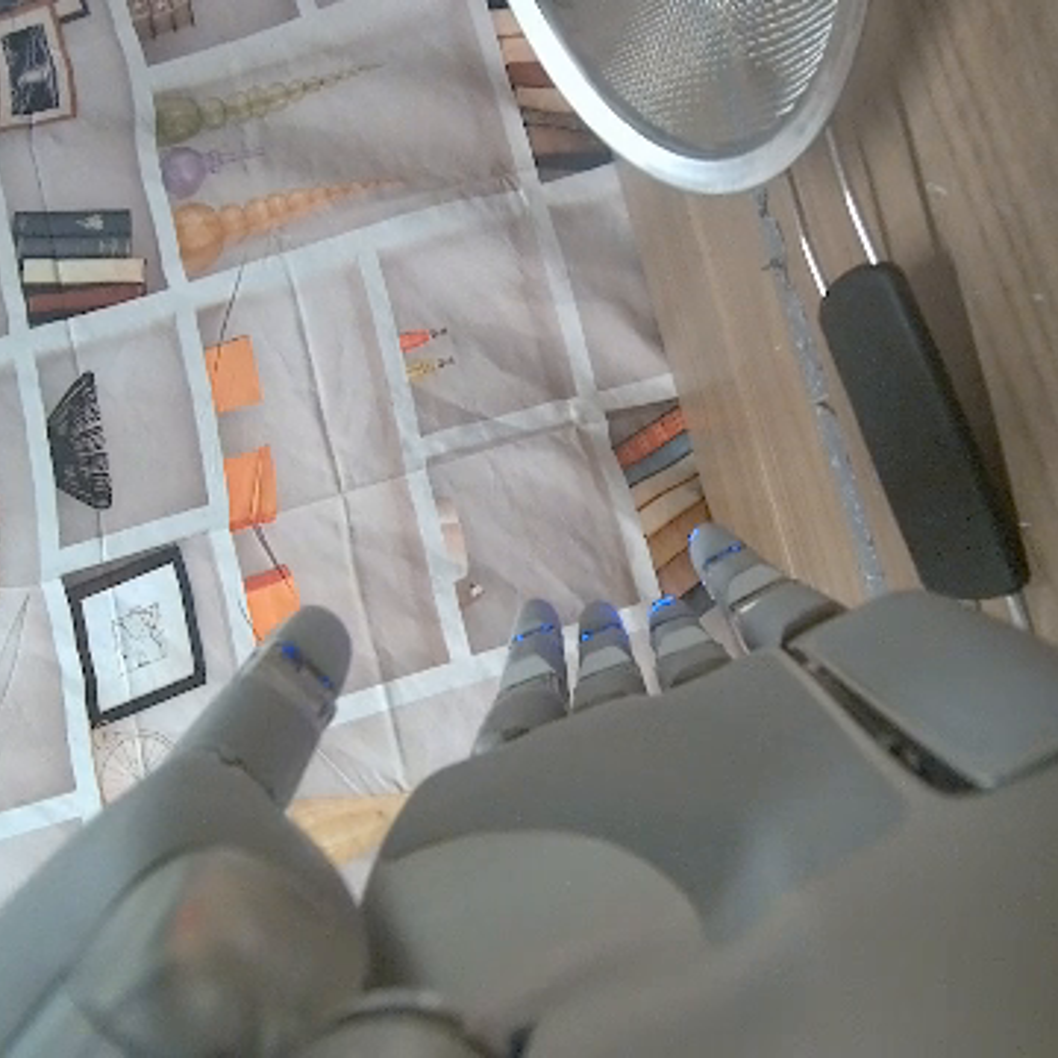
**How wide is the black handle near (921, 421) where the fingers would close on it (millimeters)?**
About 26 mm

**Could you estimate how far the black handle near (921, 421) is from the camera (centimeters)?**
About 17.2 cm

